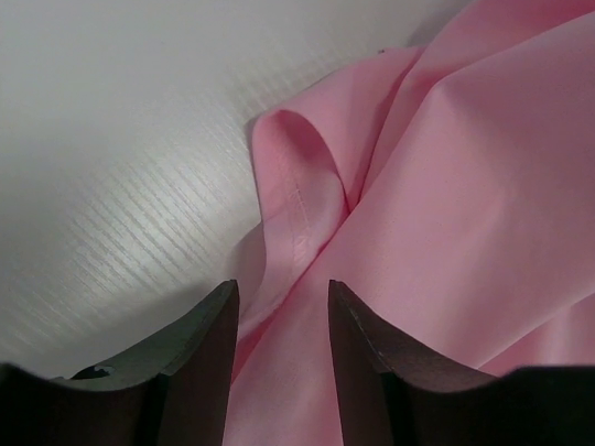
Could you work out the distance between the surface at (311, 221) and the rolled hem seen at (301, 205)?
0.8 centimeters

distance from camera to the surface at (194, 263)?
15.4 centimeters

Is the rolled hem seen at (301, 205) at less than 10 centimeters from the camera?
no

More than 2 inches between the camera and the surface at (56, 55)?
yes

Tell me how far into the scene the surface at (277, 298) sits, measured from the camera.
15.0 centimeters

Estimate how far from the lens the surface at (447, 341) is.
17.2 centimeters

